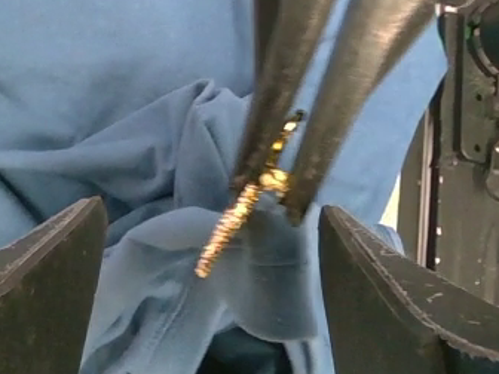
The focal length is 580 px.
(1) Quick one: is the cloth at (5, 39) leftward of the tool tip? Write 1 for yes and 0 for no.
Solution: 1
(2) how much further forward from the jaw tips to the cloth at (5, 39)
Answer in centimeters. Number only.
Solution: 17.5
